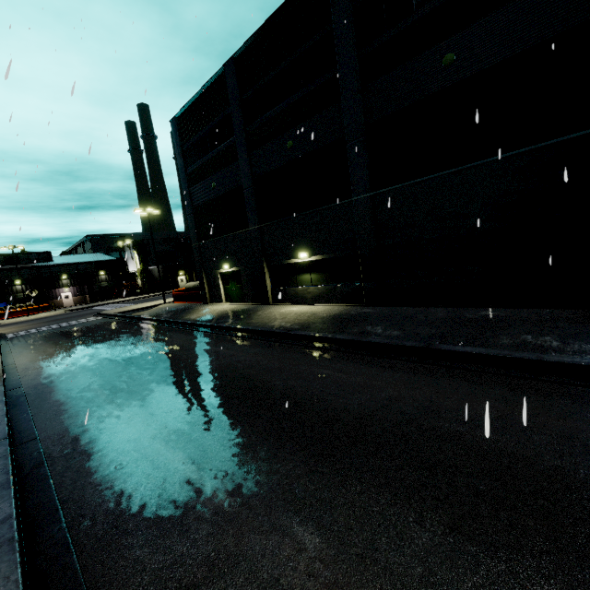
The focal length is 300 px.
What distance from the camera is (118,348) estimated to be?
1342 cm

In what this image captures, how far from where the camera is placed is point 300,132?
1540 cm

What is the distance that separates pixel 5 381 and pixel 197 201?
55.8ft

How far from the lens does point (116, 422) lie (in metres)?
6.18

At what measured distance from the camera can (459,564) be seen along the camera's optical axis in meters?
2.60

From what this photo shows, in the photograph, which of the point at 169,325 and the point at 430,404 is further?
the point at 169,325

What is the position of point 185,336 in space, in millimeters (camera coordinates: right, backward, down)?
(-5167, -13953, 1940)

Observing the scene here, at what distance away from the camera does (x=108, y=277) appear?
5766 cm

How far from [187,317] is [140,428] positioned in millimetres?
15878

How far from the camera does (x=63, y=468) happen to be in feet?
15.9

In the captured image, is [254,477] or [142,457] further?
[142,457]

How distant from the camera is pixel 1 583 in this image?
2.71 m

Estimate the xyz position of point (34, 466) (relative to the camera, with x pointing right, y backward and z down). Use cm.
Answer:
(-433, -490, 284)

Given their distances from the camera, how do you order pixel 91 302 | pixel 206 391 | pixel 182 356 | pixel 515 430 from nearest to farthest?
1. pixel 515 430
2. pixel 206 391
3. pixel 182 356
4. pixel 91 302

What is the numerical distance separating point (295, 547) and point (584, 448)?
376 centimetres

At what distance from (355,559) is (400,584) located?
419 millimetres

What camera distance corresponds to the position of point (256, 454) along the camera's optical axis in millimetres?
4508

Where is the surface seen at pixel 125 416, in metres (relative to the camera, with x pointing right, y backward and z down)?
(-3.68, -6.42, 2.64)

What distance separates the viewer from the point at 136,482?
425 centimetres

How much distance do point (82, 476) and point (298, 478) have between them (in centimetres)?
343

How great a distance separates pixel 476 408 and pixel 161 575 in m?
4.80

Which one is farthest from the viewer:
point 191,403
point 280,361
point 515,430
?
point 280,361

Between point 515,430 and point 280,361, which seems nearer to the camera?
point 515,430
